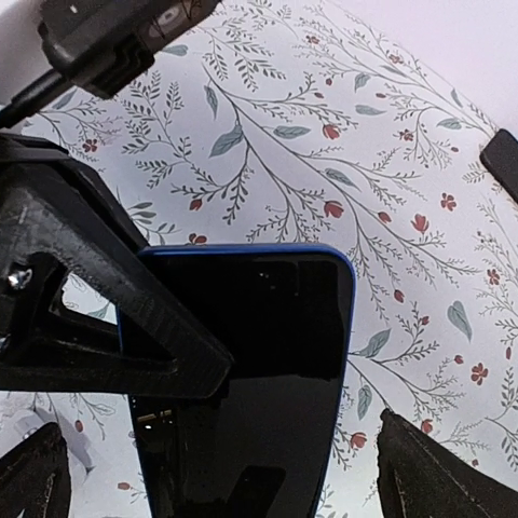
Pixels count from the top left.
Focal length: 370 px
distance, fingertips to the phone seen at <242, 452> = 3 centimeters
